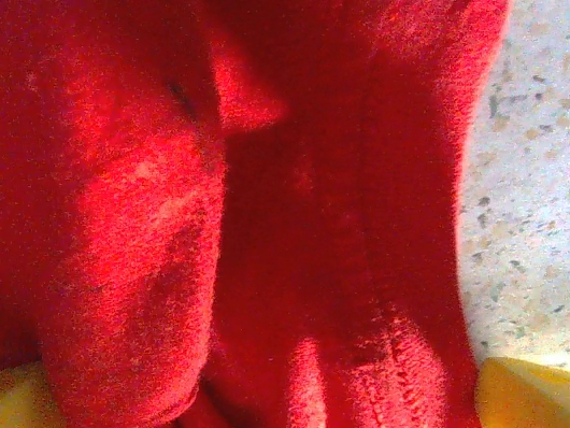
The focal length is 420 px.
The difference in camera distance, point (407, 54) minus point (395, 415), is -2.0 centimeters.
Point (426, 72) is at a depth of 7.1 centimeters.
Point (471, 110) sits 7.4 centimeters from the camera.
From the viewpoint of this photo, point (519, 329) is 9.2 centimeters away.
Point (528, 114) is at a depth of 7.5 centimeters.
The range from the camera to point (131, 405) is 7.9 centimeters.
